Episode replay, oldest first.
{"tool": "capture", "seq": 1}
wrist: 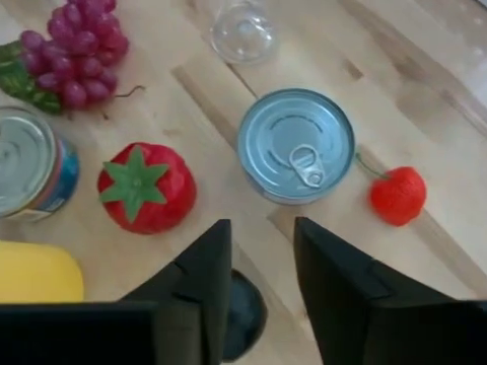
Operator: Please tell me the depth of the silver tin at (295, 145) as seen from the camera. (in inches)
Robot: 9.5
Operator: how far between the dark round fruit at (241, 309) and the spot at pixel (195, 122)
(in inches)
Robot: 6.2
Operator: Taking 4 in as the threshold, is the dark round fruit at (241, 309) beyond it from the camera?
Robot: Yep.
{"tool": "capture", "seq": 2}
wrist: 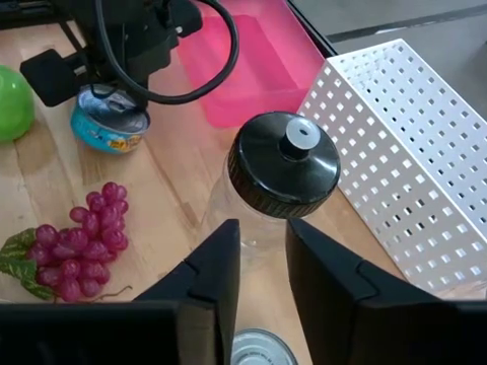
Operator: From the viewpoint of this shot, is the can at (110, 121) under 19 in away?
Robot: Yep.
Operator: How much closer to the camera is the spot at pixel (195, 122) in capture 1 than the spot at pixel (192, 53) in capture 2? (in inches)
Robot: 9.1
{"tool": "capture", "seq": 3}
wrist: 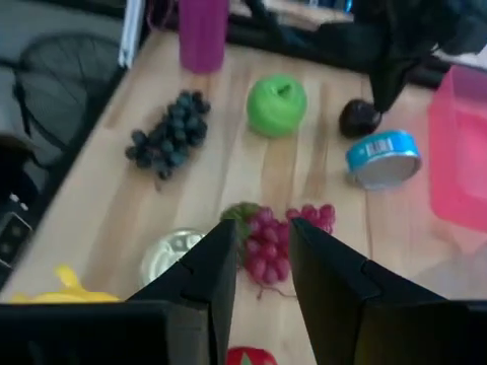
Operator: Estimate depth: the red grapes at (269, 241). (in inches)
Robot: 13.6
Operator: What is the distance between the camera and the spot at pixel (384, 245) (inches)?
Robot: 15.9
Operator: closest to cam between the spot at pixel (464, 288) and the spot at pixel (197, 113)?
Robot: spot at pixel (464, 288)
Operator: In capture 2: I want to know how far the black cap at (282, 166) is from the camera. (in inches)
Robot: 7.3
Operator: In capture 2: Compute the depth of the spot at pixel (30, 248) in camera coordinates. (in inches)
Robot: 11.4
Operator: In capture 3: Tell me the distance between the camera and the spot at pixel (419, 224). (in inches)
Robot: 16.8
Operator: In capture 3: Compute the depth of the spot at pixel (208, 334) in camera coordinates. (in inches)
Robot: 2.2
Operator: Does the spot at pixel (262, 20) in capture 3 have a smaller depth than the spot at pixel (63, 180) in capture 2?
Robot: Nope.
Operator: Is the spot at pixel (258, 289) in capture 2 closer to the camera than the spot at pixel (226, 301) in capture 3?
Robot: Nope.
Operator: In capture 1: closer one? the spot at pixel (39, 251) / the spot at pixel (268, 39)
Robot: spot at pixel (39, 251)
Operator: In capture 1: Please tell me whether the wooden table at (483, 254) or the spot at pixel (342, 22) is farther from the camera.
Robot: spot at pixel (342, 22)
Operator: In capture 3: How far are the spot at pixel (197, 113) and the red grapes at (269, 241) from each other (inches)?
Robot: 7.8
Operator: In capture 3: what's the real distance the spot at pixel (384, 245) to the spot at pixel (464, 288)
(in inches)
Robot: 7.5
